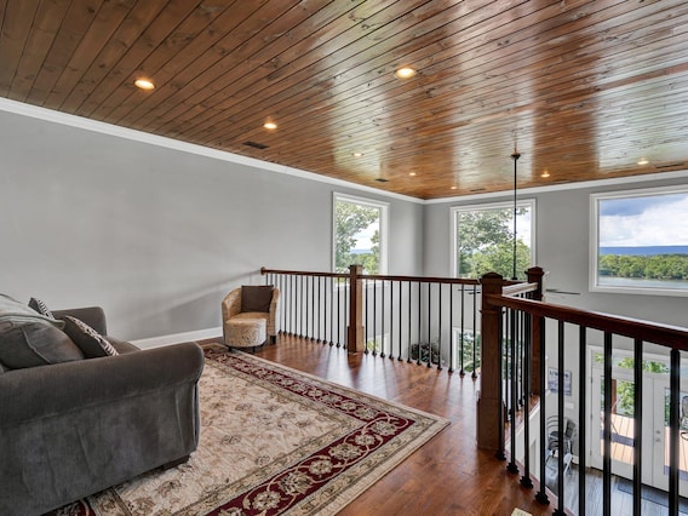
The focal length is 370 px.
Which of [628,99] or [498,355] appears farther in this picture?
[628,99]

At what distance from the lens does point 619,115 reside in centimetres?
365

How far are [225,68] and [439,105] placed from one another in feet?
6.27

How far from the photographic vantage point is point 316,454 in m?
2.24

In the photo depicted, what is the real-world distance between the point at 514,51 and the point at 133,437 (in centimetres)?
327

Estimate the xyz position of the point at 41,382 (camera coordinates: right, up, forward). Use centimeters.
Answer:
(-132, -54, 160)

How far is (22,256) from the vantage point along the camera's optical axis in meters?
3.49

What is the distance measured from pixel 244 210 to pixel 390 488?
4.23 metres

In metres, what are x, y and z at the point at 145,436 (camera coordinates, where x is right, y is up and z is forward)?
(-1.03, -0.93, 1.91)

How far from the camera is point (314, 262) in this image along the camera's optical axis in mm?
6416

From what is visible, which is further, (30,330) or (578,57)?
(578,57)

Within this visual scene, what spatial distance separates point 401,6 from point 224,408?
296 centimetres

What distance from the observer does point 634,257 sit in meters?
6.24

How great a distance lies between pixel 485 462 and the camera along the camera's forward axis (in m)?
2.23

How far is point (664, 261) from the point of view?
19.8 feet

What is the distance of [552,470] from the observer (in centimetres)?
613

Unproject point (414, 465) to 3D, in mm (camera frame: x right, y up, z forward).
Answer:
(413, -1216, 2183)

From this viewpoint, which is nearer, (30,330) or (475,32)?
(30,330)

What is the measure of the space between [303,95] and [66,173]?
8.58ft

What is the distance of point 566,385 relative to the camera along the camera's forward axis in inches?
268

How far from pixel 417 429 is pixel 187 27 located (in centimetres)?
302

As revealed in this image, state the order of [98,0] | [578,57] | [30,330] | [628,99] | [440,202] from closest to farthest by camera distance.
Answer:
1. [30,330]
2. [98,0]
3. [578,57]
4. [628,99]
5. [440,202]

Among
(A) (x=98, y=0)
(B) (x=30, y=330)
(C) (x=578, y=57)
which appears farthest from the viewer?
(C) (x=578, y=57)
